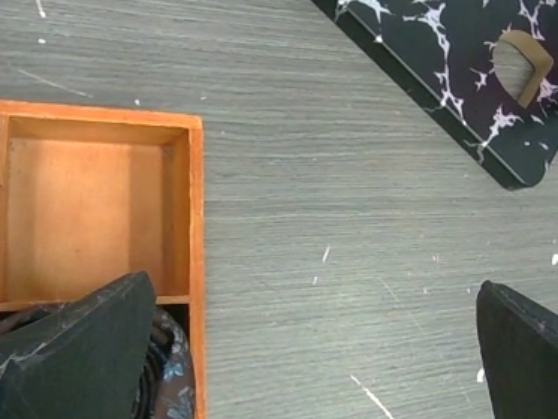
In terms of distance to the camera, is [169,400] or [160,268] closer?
[169,400]

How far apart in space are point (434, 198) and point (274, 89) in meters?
0.127

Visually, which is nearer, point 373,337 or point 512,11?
point 373,337

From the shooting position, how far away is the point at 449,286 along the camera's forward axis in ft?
1.245

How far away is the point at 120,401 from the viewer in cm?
12.5

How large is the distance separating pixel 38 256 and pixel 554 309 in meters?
0.339

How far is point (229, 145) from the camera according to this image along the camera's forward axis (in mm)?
340

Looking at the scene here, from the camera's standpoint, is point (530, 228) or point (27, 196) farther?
point (530, 228)

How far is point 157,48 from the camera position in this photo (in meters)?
0.332

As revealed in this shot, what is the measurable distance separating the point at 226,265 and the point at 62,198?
0.303ft

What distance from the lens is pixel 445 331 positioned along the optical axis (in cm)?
37.4

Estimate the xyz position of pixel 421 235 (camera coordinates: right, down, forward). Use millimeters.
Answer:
(93, 17, 376)

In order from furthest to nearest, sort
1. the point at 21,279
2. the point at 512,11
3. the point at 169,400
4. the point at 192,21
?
the point at 512,11
the point at 192,21
the point at 21,279
the point at 169,400

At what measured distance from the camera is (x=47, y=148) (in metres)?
0.303

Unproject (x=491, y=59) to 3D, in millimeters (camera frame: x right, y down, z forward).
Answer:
(145, -103, 392)

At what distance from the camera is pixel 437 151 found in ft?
1.271

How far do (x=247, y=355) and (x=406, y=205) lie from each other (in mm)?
138

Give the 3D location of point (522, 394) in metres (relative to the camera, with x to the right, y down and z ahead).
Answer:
(0.047, 0.036, 0.110)

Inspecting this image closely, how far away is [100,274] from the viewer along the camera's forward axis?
1.003 ft

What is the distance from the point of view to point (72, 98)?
1.031 ft

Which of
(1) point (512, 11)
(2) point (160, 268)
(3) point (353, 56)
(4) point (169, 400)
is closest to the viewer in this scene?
(4) point (169, 400)

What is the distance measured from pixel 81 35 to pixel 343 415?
259 mm

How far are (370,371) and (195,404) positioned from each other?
5.10 inches
